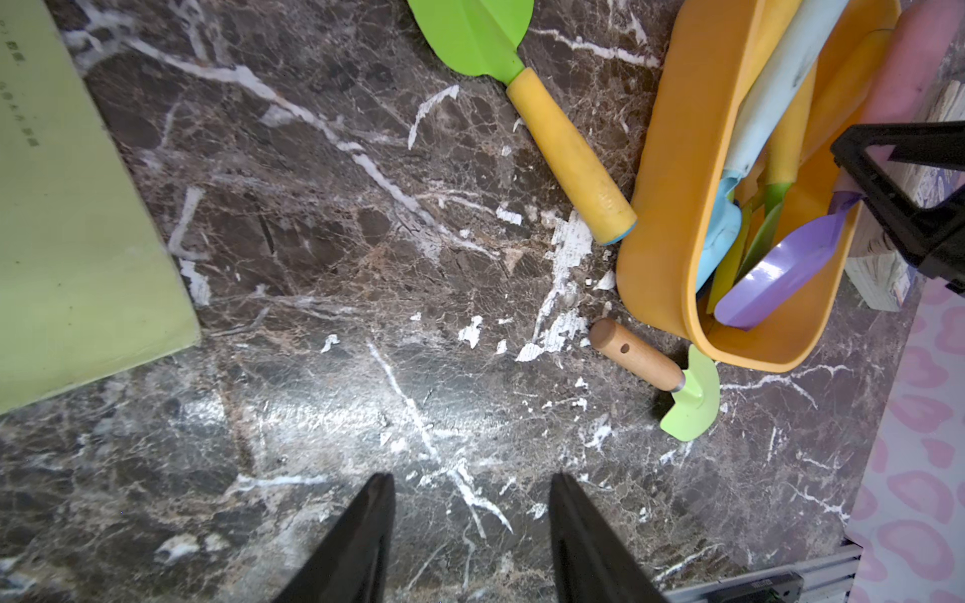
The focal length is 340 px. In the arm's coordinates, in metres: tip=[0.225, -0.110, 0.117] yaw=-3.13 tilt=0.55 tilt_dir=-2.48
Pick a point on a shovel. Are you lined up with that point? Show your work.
Shovel: at (691, 386)
Spot straight below the gripper: (388, 370)
Offset right in the picture ≈ 0.242 m
Offset up in the picture ≈ -0.043 m
Picture right, in the arm's axes = (cos(yaw), sin(yaw)) = (cos(-3.13), sin(-3.13)) = (-1.000, -0.012)
Picture up, in the arm's axes = (-sin(yaw), cos(yaw)) = (0.012, -1.000)
Move = offset right × picture right + offset up × picture up = 0.242 × (-1.000, -0.012) + (-0.043) × (0.012, -1.000) = (-0.243, 0.040) m
New position = tip + move = (0.225, -0.110) + (-0.243, 0.040) = (-0.018, -0.070) m
Length of the move = √((-0.243)² + 0.040²) = 0.246 m
Lined up (within 0.02 m)? 0.246 ≥ 0.02, so no
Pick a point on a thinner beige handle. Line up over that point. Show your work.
Thinner beige handle: at (621, 346)
Spot straight below the gripper: (388, 370)
Offset right in the picture ≈ 0.151 m
Offset up in the picture ≈ 0.001 m
Picture right, in the arm's axes = (cos(yaw), sin(yaw)) = (cos(-3.13), sin(-3.13)) = (-1.000, -0.012)
Picture up, in the arm's axes = (-sin(yaw), cos(yaw)) = (0.012, -1.000)
Move = offset right × picture right + offset up × picture up = 0.151 × (-1.000, -0.012) + 0.001 × (0.012, -1.000) = (-0.151, -0.003) m
New position = tip + move = (0.225, -0.110) + (-0.151, -0.003) = (0.074, -0.113) m
Length of the move = √((-0.151)² + (-0.003)²) = 0.151 m
Already lined up (within 0.02 m)? 0.151 ≥ 0.02, so no
